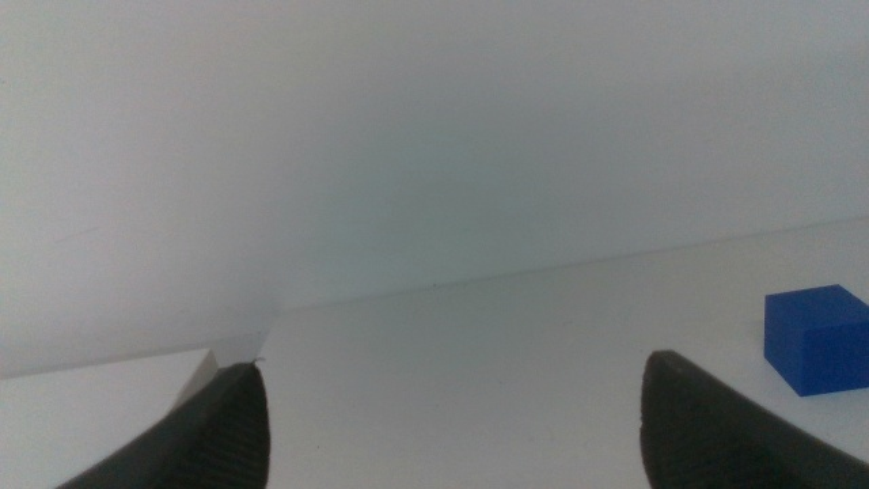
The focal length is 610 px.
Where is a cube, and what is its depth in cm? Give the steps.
Location: (816, 318)
Edges: (816, 288), (816, 393)
Apparent span = 393 − 288 = 105 px
True span ≈ 7.1 cm
Depth = focal length × true span / apparent span = 610 × 7.1 / 105 = 41.2 cm
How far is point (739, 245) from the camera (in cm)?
61.1
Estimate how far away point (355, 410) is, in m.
0.47
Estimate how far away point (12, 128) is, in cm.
59.1
